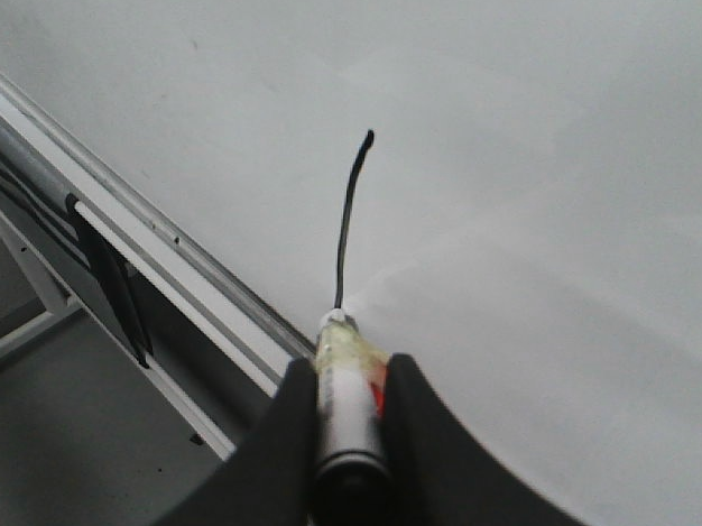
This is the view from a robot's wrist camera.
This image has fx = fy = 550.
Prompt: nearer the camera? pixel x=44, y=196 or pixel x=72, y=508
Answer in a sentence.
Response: Looking at pixel x=44, y=196 and pixel x=72, y=508, what sits nearer the lens is pixel x=44, y=196.

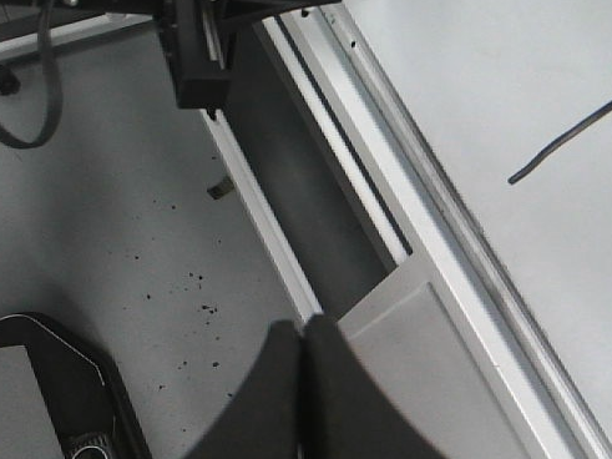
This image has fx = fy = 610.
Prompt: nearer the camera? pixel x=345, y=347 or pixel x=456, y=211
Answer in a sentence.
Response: Looking at pixel x=345, y=347 and pixel x=456, y=211, what sits nearer the lens is pixel x=345, y=347.

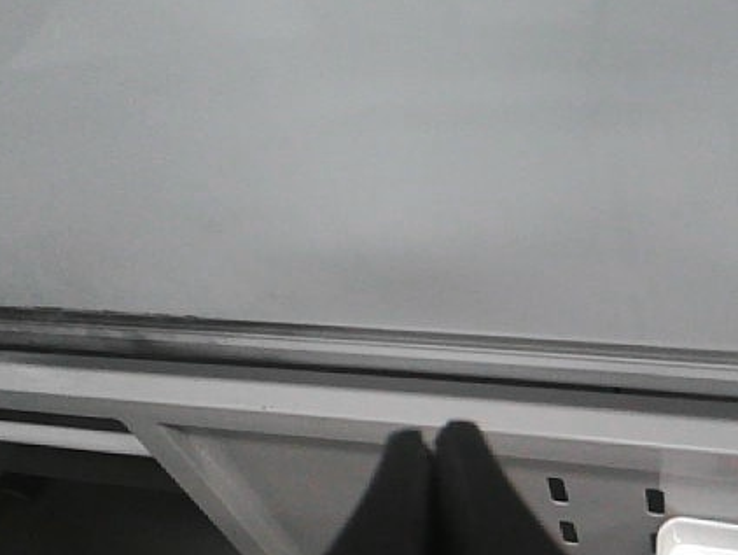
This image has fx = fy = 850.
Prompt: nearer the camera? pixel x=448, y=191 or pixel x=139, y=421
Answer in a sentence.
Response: Looking at pixel x=448, y=191 and pixel x=139, y=421, what sits nearer the lens is pixel x=448, y=191.

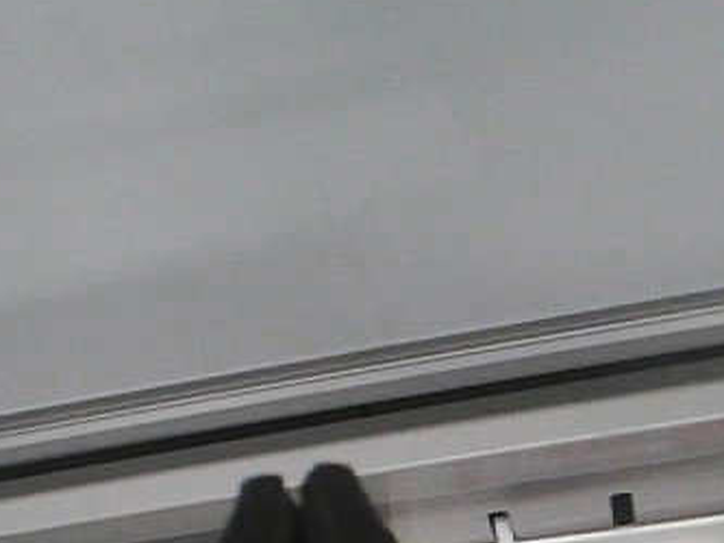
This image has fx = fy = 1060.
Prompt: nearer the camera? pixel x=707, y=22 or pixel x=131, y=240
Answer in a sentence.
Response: Looking at pixel x=707, y=22 and pixel x=131, y=240, what sits nearer the lens is pixel x=707, y=22.

